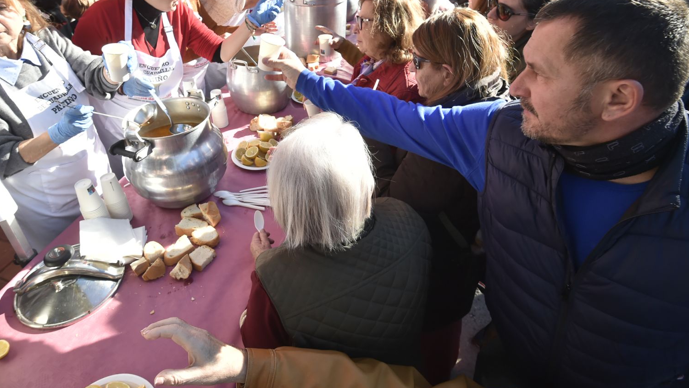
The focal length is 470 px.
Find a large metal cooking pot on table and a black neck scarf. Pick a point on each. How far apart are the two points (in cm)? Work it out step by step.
Large metal cooking pot on table: pixel (173, 153), depth: about 124.0 cm
Black neck scarf: pixel (626, 149), depth: about 85.4 cm
Offset in the image plane: about 92.7 cm
Depth offset = 124.0 - 85.4 = 38.6 cm
Straight-line distance = sqrt(offset in the image plane^2 + depth offset^2) = sqrt(92.7^2 + 38.6^2) = 100.4 cm
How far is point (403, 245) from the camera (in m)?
1.05
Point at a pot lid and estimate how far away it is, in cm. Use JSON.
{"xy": [64, 289], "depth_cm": 112.5}
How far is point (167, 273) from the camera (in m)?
1.19
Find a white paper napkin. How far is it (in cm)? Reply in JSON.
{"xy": [111, 239], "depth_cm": 120.6}
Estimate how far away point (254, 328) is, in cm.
100.0
